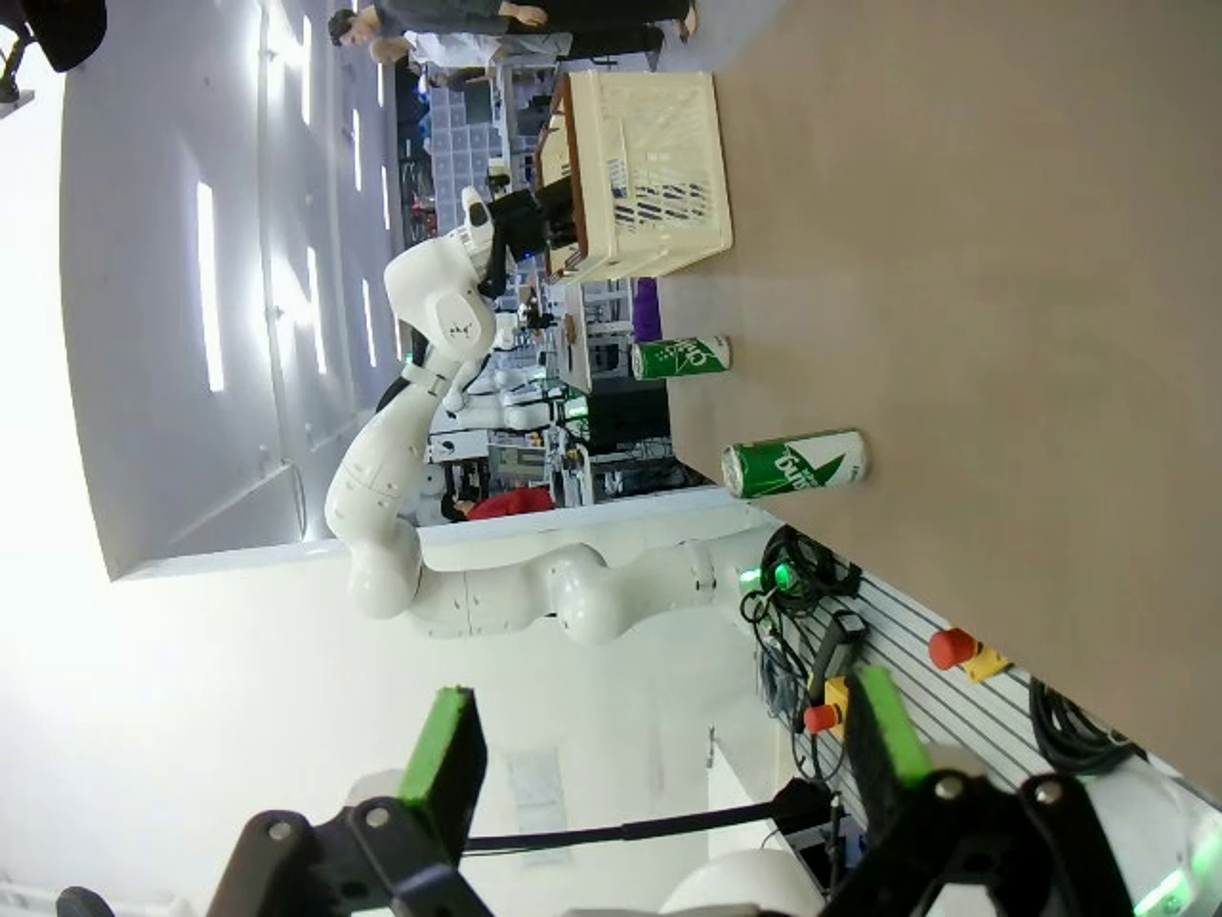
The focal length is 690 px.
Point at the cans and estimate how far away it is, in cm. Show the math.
Pixel: (795, 463)
Endpoints: (791, 438), (798, 491)
Span in the image = √((798 - 791)² + (491 - 438)²) = 53 px
Physical span ≈ 4.9 cm
Depth = focal length · physical span / span in the image = 690 · 4.9 / 53 = 63.8 cm
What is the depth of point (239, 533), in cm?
303.0
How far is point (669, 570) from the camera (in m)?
1.117
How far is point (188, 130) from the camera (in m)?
2.660
